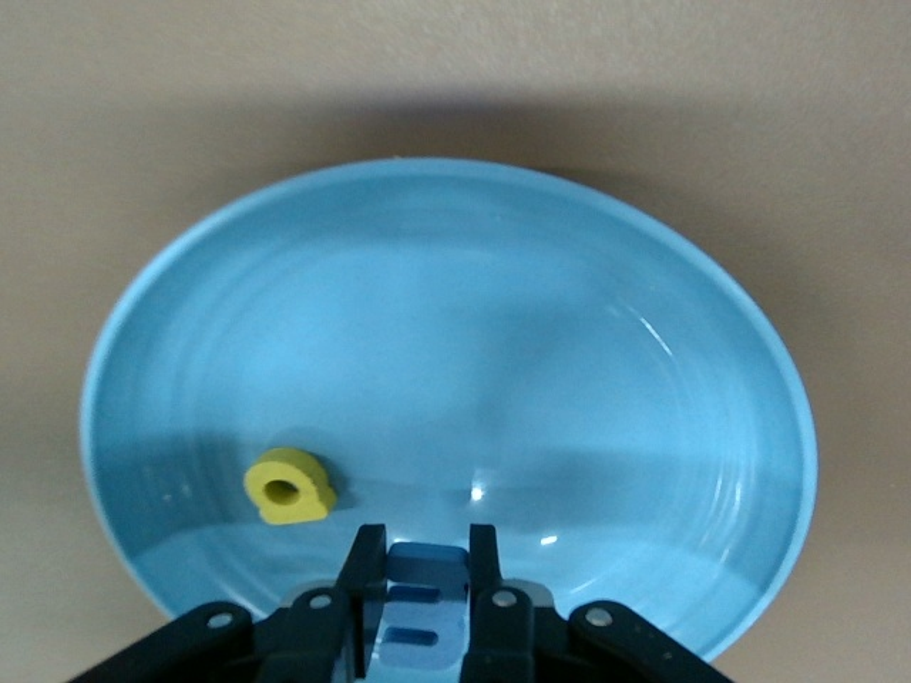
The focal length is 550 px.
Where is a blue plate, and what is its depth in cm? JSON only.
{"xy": [494, 347], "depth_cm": 15.2}
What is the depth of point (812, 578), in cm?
19.1
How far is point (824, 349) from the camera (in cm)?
15.1
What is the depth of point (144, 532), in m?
0.169
